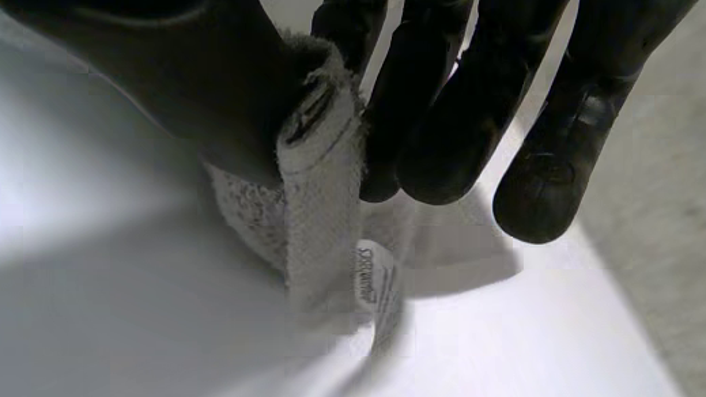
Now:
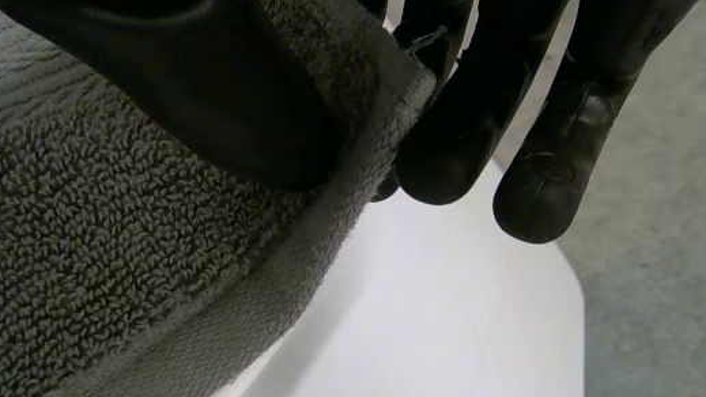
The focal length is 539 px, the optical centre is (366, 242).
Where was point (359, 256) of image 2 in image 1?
out of view
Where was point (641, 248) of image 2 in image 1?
out of view
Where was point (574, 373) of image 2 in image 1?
out of view
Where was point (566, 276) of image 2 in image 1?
out of view
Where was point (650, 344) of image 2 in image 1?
out of view
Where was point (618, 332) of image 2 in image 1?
out of view
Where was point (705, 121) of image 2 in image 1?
out of view
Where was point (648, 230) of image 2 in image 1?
out of view
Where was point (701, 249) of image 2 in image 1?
out of view
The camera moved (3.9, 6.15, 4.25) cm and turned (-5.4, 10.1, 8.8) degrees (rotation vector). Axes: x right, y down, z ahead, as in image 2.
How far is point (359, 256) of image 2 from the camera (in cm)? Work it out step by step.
Same point in image 1: out of view, so can't triangulate
Depth: about 30.4 cm
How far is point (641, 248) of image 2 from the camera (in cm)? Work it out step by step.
Same point in image 1: out of view, so can't triangulate
Depth: about 60.2 cm
